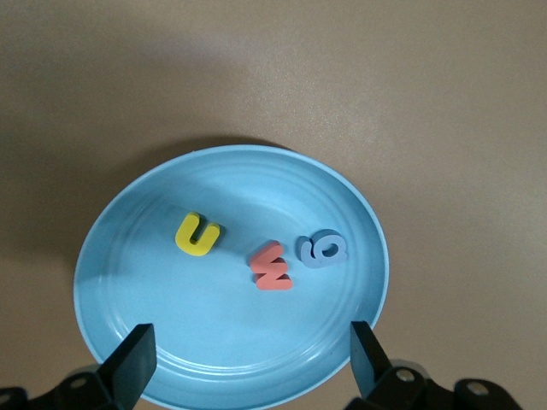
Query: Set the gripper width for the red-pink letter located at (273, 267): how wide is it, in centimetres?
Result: 2.3 centimetres
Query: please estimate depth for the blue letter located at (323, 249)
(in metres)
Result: 0.228 metres
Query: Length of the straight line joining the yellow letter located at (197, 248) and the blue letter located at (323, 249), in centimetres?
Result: 8.4 centimetres
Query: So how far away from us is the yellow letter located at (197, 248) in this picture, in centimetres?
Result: 20.5 centimetres
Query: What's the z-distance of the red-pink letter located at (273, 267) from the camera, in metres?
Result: 0.225 metres
